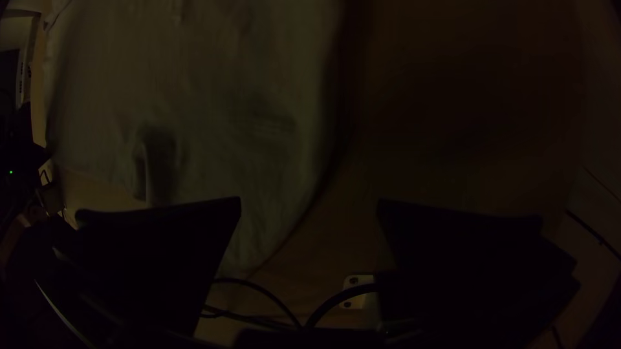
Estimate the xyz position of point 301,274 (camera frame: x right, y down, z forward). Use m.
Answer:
(-0.008, 0.117, 0.180)

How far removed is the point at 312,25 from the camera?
0.396ft

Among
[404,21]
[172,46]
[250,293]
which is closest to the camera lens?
[404,21]

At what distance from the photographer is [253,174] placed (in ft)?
0.518

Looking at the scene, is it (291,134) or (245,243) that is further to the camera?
(245,243)

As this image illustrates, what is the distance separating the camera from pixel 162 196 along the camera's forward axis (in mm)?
162

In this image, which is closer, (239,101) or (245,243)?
(239,101)

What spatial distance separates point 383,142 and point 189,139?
0.145m

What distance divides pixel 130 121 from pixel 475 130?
29.7 cm

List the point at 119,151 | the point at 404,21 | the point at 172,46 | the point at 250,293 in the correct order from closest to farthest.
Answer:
the point at 404,21
the point at 172,46
the point at 119,151
the point at 250,293

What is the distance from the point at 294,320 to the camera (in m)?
0.200

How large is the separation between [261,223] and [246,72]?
0.379 feet

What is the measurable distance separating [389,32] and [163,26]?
17.8 cm

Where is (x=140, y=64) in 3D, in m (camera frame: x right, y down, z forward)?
(-0.153, -0.076, 0.148)

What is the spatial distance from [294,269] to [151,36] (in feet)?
0.807

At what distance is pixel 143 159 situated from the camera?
0.149 metres

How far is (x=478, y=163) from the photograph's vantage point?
0.137 metres

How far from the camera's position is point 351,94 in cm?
13.8

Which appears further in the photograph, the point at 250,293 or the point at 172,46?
the point at 250,293

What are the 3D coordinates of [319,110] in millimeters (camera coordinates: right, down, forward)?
(6, -23, 136)

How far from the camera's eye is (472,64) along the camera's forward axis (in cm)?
12.0

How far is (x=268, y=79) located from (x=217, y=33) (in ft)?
0.181

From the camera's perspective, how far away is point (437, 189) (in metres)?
0.146
